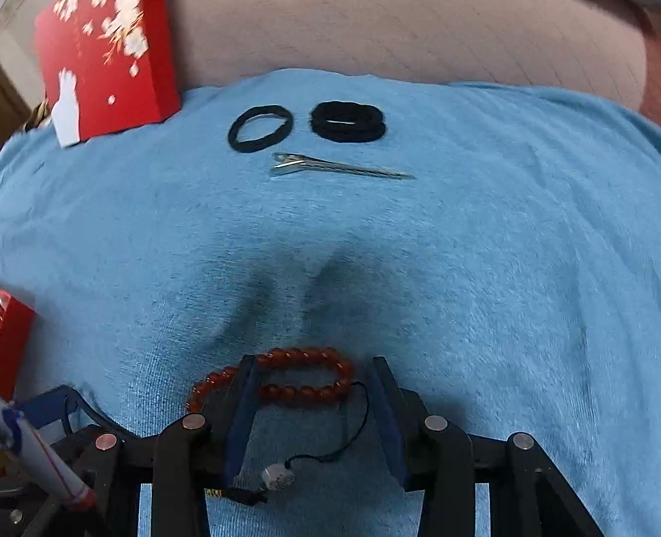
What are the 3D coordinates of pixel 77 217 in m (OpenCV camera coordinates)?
(-0.212, -0.047, 0.188)

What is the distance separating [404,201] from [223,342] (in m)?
0.114

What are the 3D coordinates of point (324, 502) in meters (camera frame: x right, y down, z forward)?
(-0.001, 0.090, 0.092)

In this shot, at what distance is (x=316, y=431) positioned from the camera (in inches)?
4.23

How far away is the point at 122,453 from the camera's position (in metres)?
0.057

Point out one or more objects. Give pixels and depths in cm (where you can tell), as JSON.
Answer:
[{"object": "blue cloth", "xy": [466, 265], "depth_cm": 13.2}, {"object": "white charm", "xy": [276, 478], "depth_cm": 9.5}, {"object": "red lid", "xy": [105, 43]}, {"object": "metal hair clip", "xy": [337, 169], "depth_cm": 17.1}, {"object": "red bead bracelet", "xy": [308, 374]}]

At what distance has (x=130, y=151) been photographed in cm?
23.2

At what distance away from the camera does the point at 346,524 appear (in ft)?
0.283

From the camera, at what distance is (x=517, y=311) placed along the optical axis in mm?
117

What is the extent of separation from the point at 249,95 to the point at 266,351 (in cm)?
24.6

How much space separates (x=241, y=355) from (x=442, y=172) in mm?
146

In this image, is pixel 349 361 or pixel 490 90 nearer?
pixel 349 361

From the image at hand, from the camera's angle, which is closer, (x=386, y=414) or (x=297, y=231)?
(x=386, y=414)

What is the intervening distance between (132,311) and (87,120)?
1.021 ft

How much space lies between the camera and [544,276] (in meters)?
0.122

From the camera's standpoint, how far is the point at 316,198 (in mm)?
162

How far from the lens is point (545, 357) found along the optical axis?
104mm
